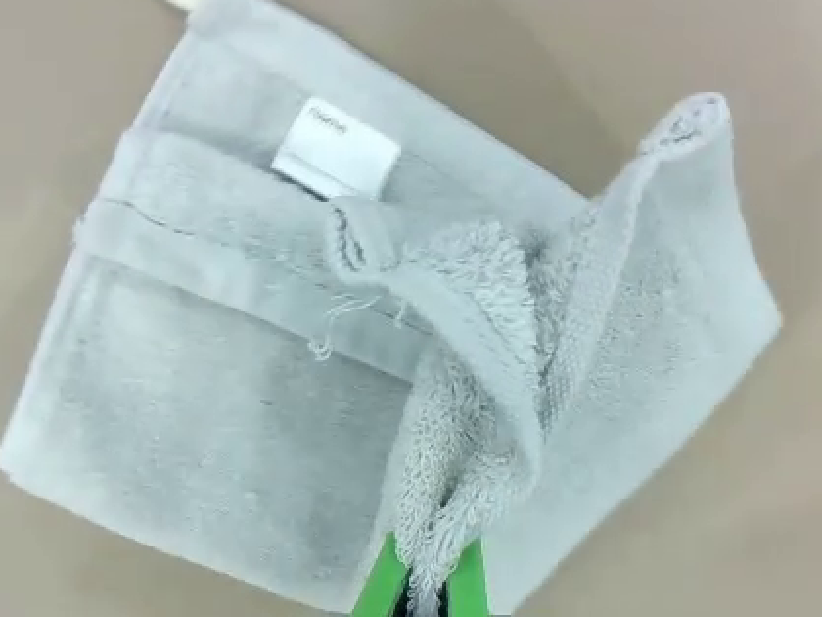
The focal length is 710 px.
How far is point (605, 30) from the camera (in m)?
0.20
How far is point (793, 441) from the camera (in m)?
0.28
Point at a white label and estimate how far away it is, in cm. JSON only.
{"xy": [335, 155], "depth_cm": 20.0}
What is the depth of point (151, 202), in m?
0.19
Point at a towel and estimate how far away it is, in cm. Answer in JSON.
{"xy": [212, 382], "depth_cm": 21.8}
